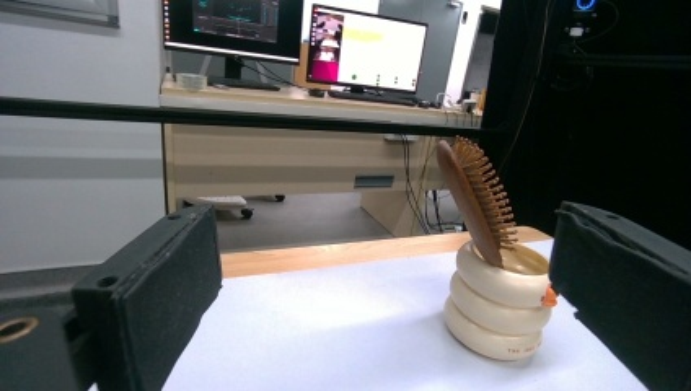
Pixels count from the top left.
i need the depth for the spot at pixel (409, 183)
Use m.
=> I'd say 1.799 m.
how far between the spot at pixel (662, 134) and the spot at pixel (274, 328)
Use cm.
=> It's about 143.1 cm.
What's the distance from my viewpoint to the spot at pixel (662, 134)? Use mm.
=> Approximately 1174 mm.
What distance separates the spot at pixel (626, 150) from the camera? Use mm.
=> The camera is 1284 mm from the spot at pixel (626, 150).
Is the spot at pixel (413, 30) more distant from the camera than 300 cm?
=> no
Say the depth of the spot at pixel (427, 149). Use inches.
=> It's 69.5 in away.
